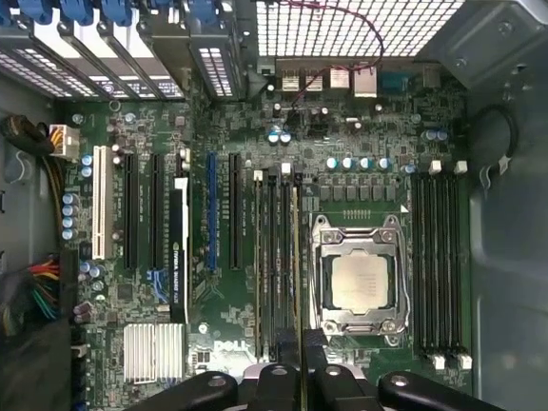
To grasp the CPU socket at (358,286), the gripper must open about 7.4 cm.
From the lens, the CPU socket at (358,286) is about 29.0 cm away.
